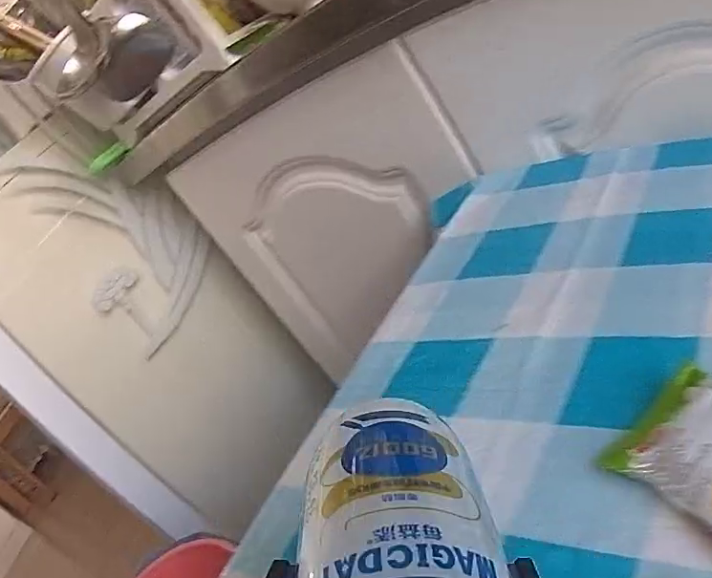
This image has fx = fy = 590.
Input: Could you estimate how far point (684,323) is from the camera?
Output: Estimated at 9.6 in.
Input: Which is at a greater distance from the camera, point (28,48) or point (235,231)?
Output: Point (235,231) lies farther out.
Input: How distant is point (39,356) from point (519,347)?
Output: approx 24.5 in
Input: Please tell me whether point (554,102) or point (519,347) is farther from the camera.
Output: Point (554,102) is the farther one.
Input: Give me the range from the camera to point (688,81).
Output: Point (688,81) sits about 13.8 in away.
